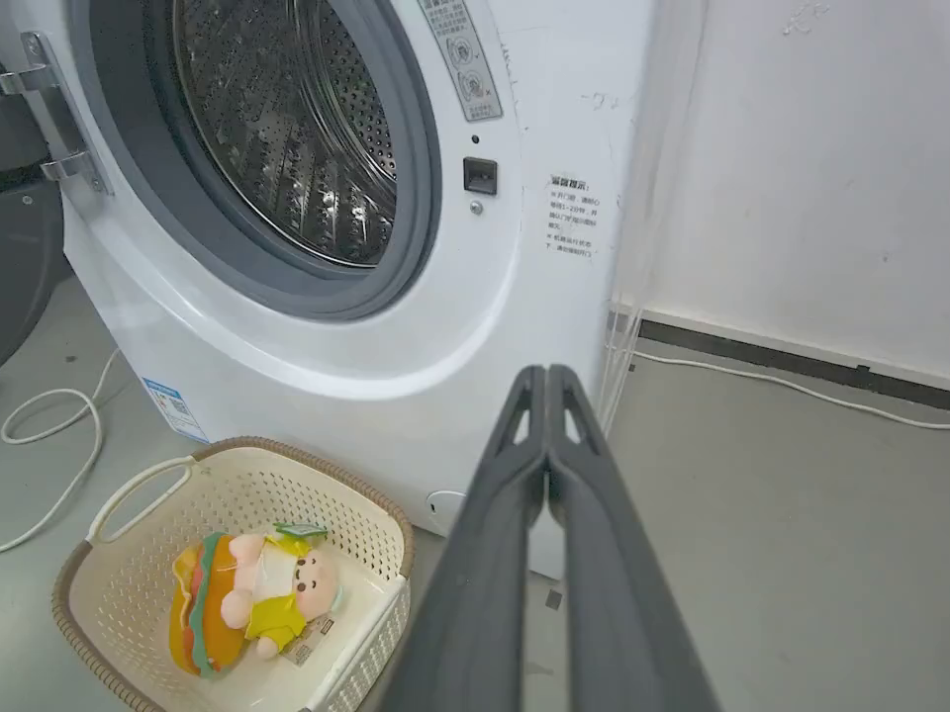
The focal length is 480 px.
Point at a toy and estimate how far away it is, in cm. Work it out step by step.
Position in the image: (284, 594)
Edges: (239, 536), (308, 620)
Size in pixels = sqrt((308 - 239)^2 + (620 - 536)^2) = 109 px
Physical size ≈ 11.9 cm
Distance from the camera = focal length * physical size / size in pixels = 480 * 11.9 / 109 = 52.4 cm
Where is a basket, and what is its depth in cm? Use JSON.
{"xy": [253, 483], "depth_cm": 58.1}
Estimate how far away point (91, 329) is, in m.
0.948
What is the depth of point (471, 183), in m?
0.320
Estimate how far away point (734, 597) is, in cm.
58.5
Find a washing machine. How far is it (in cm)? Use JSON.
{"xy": [354, 319], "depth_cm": 44.8}
